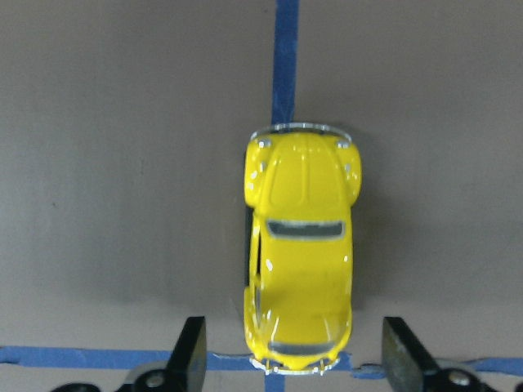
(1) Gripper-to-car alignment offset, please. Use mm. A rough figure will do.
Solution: right by 2 millimeters, up by 39 millimeters
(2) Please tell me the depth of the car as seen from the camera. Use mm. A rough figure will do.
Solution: roughly 139 millimeters
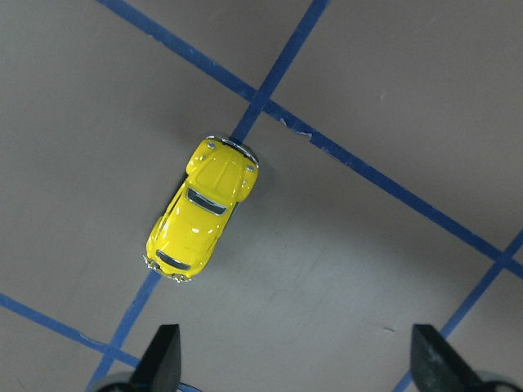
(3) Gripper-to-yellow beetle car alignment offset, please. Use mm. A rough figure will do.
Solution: left by 54 millimeters, up by 38 millimeters
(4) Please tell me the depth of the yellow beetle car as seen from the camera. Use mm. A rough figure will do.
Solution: roughly 257 millimeters
